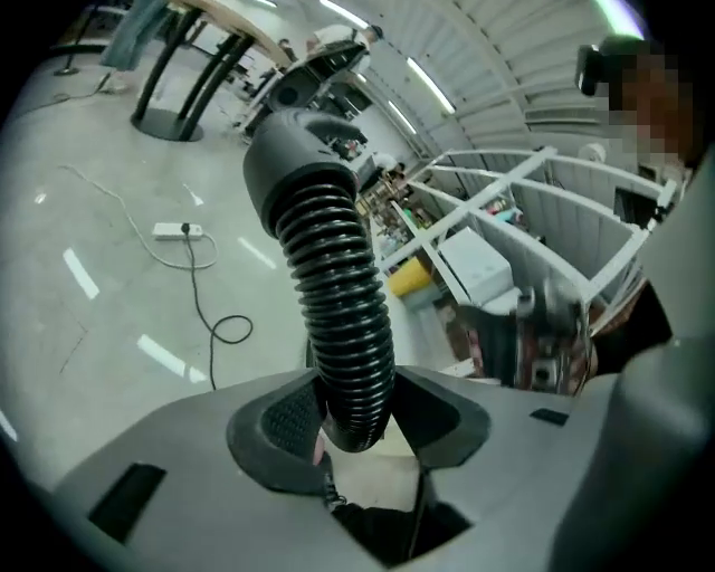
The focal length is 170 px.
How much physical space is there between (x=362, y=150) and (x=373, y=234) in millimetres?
3421

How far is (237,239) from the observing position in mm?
656

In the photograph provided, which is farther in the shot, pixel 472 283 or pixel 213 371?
pixel 472 283

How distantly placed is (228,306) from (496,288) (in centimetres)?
116.0

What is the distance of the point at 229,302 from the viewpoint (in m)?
0.502

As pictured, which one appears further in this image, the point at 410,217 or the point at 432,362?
the point at 410,217

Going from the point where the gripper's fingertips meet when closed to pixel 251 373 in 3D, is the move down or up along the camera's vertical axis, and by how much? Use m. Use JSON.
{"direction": "down", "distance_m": 0.221}

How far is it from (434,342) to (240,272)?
146.4cm

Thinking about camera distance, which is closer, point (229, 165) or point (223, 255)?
point (223, 255)

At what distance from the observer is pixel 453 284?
0.806 metres

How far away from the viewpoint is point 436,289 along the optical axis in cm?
121.5

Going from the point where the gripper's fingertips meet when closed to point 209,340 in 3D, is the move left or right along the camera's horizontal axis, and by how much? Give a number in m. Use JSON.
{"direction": "left", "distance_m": 0.451}

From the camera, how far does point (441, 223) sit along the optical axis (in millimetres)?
1172

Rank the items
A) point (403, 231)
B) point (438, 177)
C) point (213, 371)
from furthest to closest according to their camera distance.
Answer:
point (438, 177)
point (403, 231)
point (213, 371)

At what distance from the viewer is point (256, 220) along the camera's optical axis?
814 mm

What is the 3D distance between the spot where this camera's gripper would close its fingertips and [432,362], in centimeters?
129.8

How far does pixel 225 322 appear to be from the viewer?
1.499ft

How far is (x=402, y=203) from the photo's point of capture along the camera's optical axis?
7.068 ft

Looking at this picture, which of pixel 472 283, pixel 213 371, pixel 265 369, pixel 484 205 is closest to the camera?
pixel 213 371

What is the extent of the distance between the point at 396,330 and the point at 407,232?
104.9 centimetres

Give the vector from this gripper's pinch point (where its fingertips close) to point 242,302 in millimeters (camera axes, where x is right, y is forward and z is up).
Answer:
(-434, 435, -8)

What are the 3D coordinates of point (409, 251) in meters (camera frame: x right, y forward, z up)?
(0.383, 1.276, 0.260)

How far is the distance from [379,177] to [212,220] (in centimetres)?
418.9

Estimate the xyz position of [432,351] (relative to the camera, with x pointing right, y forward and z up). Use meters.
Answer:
(0.600, 1.285, -0.546)

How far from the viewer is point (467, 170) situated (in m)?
1.415

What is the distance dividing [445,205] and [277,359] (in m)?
1.953

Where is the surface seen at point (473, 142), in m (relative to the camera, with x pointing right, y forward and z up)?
(2.510, 2.671, 3.183)
